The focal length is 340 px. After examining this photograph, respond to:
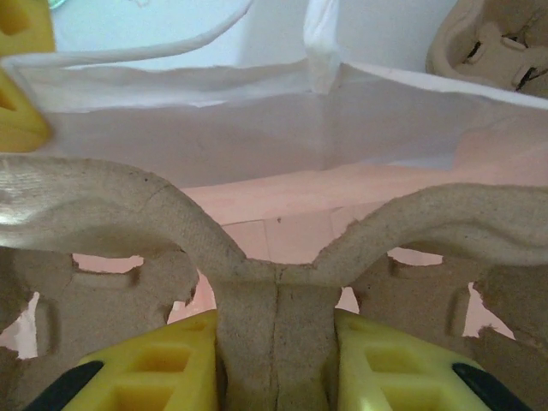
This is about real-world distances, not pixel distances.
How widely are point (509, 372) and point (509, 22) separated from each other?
0.280 metres

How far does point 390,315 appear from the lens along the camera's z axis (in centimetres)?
9.4

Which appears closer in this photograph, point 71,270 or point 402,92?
point 71,270

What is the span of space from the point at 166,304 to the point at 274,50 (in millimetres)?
310

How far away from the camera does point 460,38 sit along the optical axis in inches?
9.90

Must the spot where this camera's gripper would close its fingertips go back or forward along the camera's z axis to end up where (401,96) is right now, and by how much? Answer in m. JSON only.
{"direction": "forward", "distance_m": 0.105}

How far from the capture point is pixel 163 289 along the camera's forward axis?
3.73 inches

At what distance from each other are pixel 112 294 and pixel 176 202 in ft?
0.157

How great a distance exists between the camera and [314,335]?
0.226 ft

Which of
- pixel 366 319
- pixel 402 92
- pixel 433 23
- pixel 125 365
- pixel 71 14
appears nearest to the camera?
pixel 125 365

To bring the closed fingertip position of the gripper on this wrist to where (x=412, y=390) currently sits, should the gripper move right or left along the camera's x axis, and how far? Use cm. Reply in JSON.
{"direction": "right", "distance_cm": 2.3}

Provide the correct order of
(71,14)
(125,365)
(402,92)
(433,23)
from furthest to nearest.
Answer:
(71,14) → (433,23) → (402,92) → (125,365)

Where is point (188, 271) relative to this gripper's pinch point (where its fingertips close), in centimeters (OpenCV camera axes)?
(-2.5, -1.5, 0.0)

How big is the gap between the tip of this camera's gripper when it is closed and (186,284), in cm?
2.8

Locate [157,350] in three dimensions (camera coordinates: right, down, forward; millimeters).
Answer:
(-25, 31, 72)

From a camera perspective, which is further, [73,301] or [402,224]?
[73,301]

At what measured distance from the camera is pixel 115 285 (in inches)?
3.74

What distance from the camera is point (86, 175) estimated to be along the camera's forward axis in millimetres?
62

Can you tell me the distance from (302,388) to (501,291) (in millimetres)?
69

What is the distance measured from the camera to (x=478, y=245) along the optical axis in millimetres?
79

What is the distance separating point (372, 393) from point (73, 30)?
0.487m

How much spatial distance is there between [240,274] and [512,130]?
0.211 metres

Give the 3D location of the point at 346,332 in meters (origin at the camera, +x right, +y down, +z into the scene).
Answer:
(0.017, 0.029, 0.076)

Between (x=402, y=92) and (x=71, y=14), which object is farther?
(x=71, y=14)

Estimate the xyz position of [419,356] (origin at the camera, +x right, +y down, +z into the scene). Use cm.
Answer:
(2.9, 3.0, 6.7)

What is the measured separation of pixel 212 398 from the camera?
2.66 inches

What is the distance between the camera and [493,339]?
100 mm
